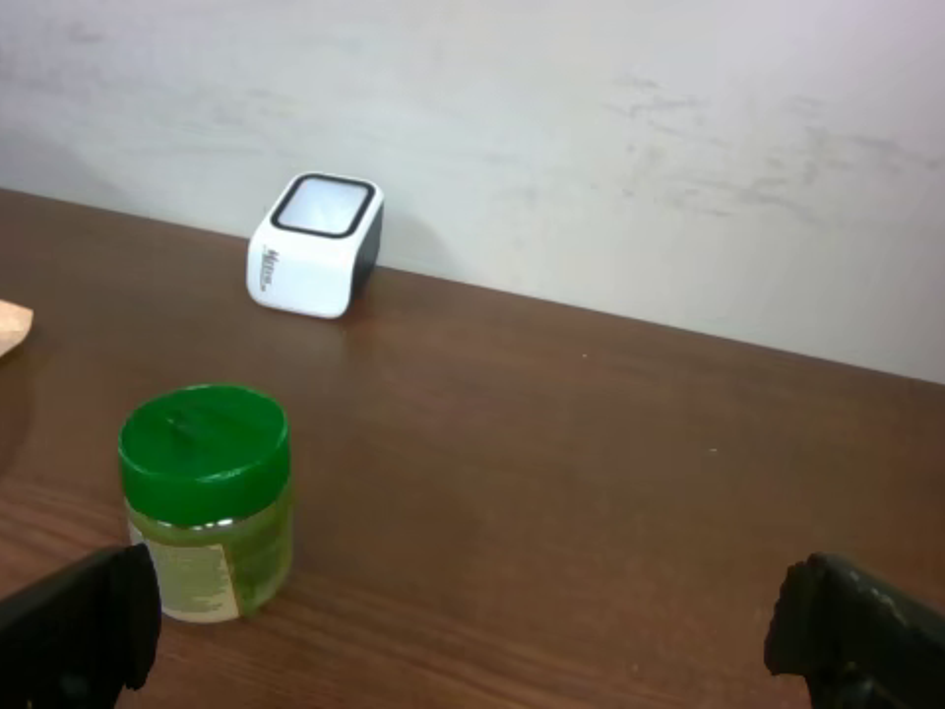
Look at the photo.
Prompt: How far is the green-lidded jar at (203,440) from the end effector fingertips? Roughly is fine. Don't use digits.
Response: One hundred ninety millimetres

